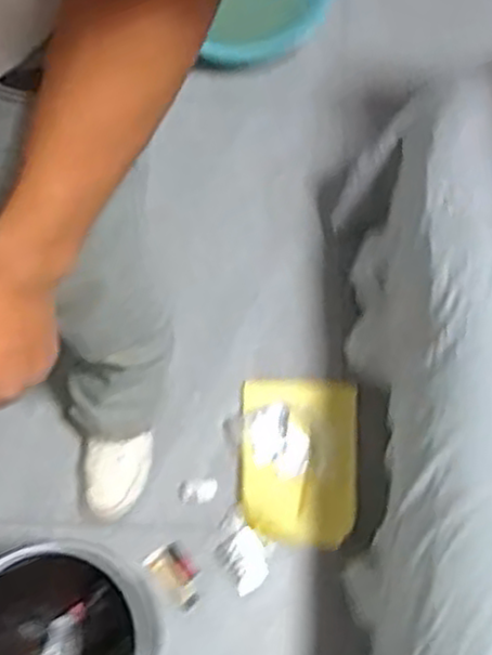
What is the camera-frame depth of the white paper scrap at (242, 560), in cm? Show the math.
Opposite edges: (229, 531), (260, 587)
Real size parallel to the image plane ≈ 10.1 cm
Apparent size = √((260 - 229)² + (587 - 531)²) = 64 px
Focal length ≈ 790 px
Distance = focal length × real size / apparent size = 790 × 10.1 / 64 = 124.7 cm
